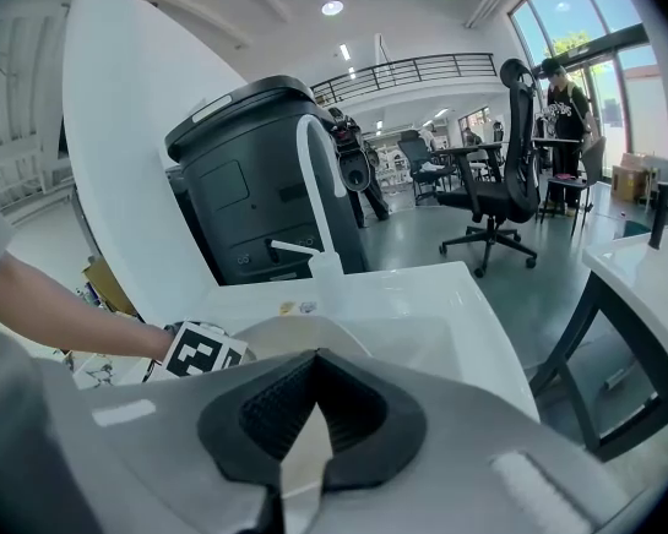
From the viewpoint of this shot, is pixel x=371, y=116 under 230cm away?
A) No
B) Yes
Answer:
A) No
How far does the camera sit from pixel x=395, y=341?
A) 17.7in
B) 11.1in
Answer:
B) 11.1in
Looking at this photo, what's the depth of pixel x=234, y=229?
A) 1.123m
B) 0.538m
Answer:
B) 0.538m
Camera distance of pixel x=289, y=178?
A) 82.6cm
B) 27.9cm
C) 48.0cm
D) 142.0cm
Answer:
C) 48.0cm
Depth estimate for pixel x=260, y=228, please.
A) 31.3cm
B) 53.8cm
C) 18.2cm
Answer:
B) 53.8cm
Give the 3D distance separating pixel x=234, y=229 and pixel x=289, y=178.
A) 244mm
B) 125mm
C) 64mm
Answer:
A) 244mm
